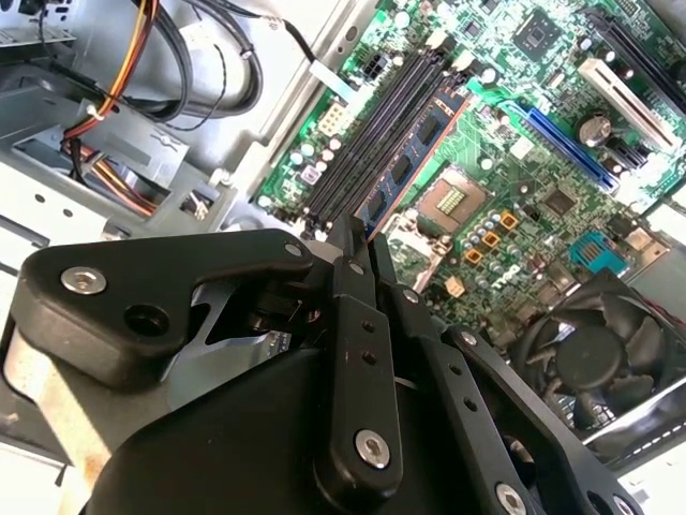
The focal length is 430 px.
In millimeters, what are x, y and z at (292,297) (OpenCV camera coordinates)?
(-13, 11, 111)

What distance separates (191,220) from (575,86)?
258mm

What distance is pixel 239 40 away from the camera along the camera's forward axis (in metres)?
0.256

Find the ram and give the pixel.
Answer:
(417, 160)

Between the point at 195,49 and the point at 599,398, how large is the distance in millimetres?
325

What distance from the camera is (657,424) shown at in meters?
0.227

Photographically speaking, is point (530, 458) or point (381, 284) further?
point (381, 284)

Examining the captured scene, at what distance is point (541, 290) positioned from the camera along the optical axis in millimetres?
349

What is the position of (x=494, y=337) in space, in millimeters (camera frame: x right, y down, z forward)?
(126, 67, 350)

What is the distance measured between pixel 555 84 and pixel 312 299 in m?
0.246

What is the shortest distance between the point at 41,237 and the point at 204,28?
0.163 metres

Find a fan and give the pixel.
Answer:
[600,355]

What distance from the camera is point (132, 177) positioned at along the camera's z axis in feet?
0.958

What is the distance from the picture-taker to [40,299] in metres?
0.063

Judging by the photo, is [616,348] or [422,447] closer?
[422,447]

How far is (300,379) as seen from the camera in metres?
0.079

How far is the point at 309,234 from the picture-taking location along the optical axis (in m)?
0.310

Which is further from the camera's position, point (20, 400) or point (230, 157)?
point (230, 157)

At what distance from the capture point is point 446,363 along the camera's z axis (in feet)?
0.301
